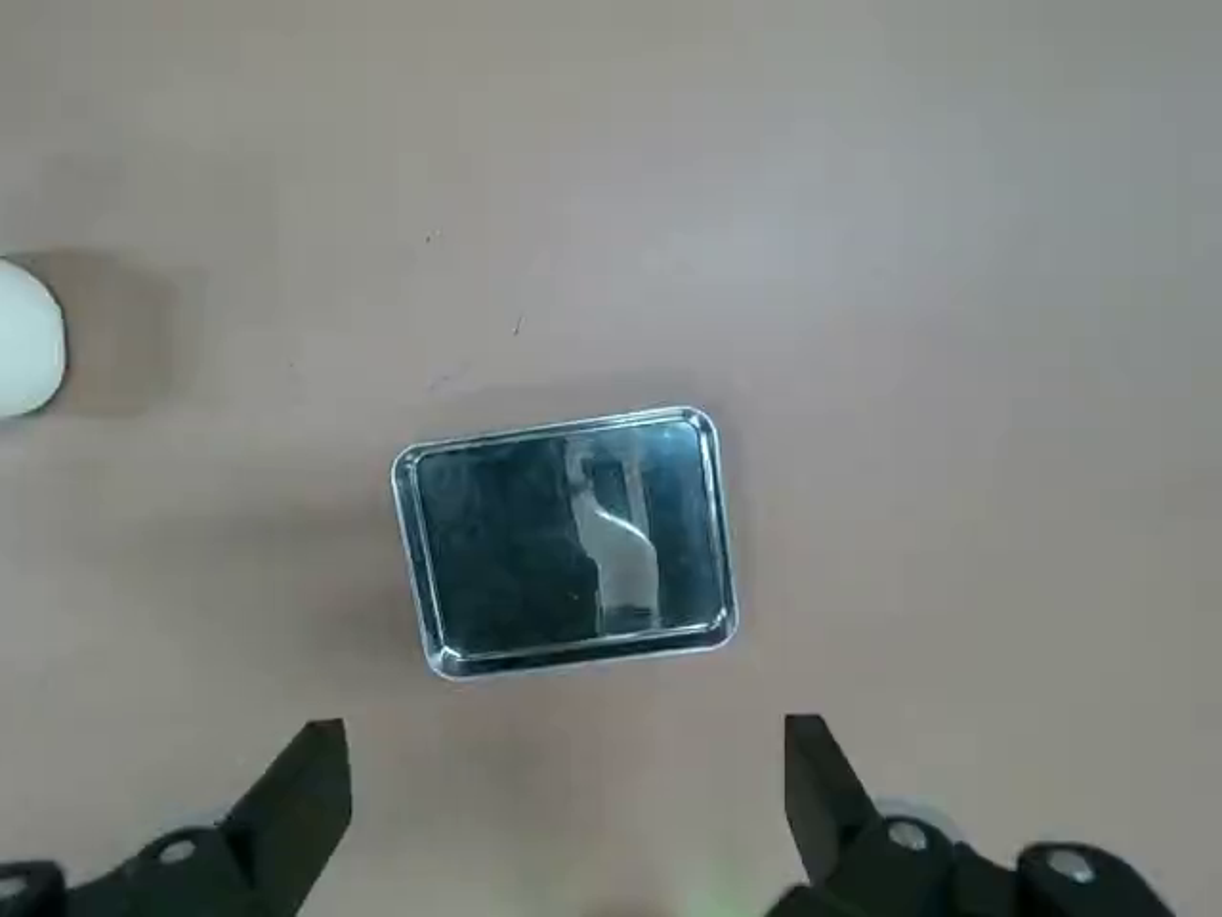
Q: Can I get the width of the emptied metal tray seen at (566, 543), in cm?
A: In reality, the emptied metal tray seen at (566, 543) is 26.4 cm wide.
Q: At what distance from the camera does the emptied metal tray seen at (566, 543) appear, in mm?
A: In camera coordinates, the emptied metal tray seen at (566, 543) has a depth of 614 mm.
